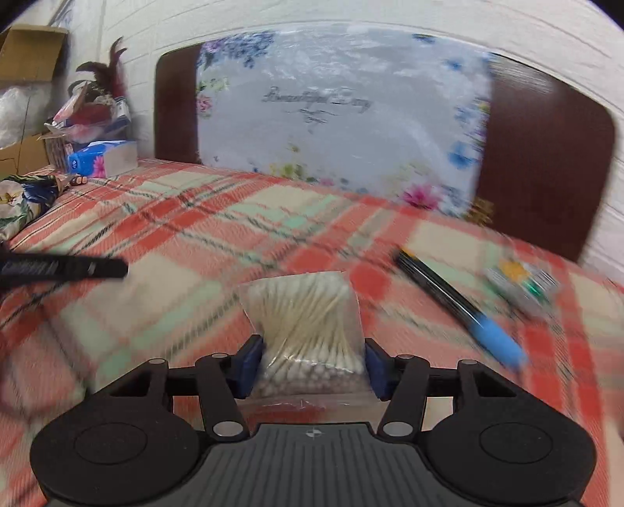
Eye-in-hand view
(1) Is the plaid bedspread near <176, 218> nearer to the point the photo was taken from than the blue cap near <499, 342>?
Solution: nope
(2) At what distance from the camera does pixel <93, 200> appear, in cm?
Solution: about 35.5 cm
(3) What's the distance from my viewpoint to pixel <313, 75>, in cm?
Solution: about 34.7 cm
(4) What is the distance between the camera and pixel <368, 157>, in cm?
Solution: about 38.4 cm
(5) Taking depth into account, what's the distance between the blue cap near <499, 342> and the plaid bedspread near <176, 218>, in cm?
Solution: about 34.4 cm
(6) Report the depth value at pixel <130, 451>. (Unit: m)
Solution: about 0.041 m
